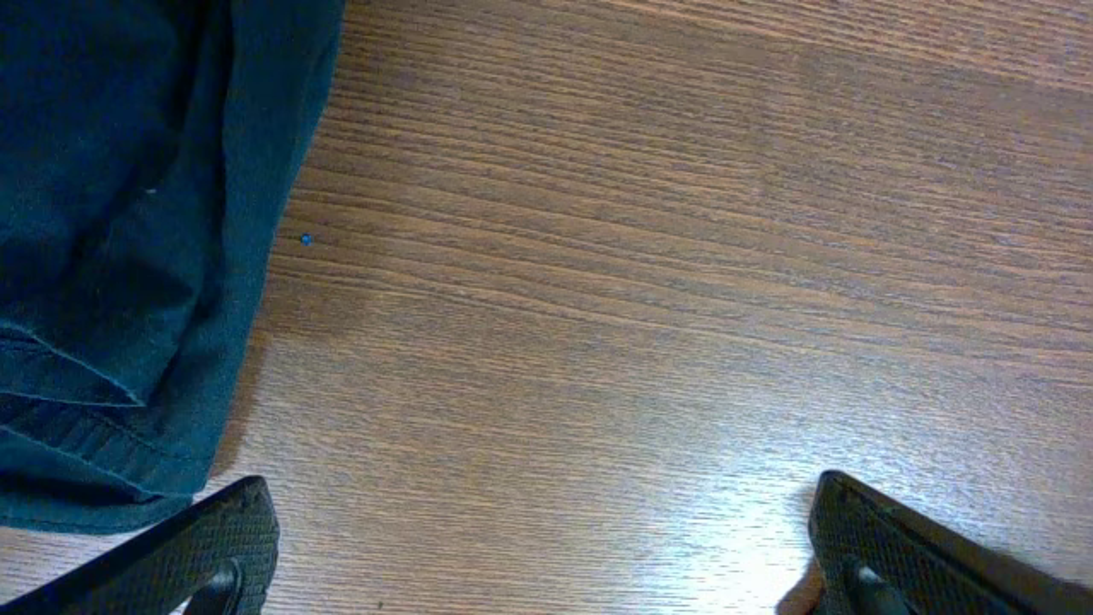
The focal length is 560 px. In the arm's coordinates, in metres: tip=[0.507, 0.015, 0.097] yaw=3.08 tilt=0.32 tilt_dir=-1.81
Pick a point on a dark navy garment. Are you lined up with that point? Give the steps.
Dark navy garment: pixel (120, 240)
Going straight down, the gripper lands at: (527, 361)
Gap right in the image ≈ -0.102 m
Gap up in the image ≈ 0.043 m
Image right, in the arm's axes = (cos(yaw), sin(yaw)) = (cos(3.08), sin(3.08)) = (-0.998, 0.062)
Image up, in the arm's axes = (-sin(yaw), cos(yaw)) = (-0.062, -0.998)
Move = gap right × image right + gap up × image up = -0.102 × (-0.998, 0.062) + 0.043 × (-0.062, -0.998) = (0.099, -0.049) m
Target = tip + move = (0.507, 0.015) + (0.099, -0.049) = (0.606, -0.034) m
Length of the move = √(0.099² + (-0.049)²) = 0.110 m
Lined up (within 0.02 m)? 0.110 ≥ 0.02, so no
